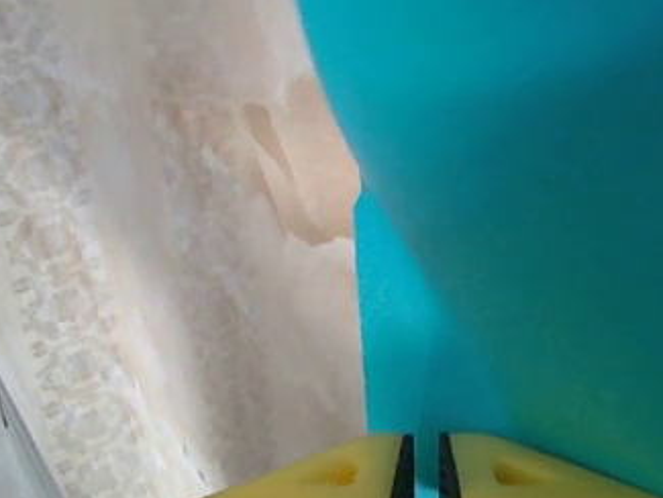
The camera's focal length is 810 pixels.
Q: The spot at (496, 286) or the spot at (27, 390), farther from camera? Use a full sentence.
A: Of the spot at (496, 286) and the spot at (27, 390), the one with the larger depth is the spot at (27, 390).
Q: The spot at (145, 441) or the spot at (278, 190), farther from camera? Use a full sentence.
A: Of the spot at (145, 441) and the spot at (278, 190), the one with the larger depth is the spot at (145, 441).
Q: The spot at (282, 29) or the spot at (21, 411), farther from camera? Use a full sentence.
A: Of the spot at (282, 29) and the spot at (21, 411), the one with the larger depth is the spot at (21, 411).
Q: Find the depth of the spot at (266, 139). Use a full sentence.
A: From the lens, the spot at (266, 139) is about 12.5 cm away.
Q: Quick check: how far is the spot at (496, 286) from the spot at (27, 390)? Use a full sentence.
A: The distance separating the spot at (496, 286) and the spot at (27, 390) is roughly 46.8 cm.
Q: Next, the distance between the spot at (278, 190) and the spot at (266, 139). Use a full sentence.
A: Going straight from the spot at (278, 190) to the spot at (266, 139) covers 0.8 cm.
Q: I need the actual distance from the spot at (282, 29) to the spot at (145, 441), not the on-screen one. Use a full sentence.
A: As the crow flies, the spot at (282, 29) to the spot at (145, 441) is 18.3 cm.
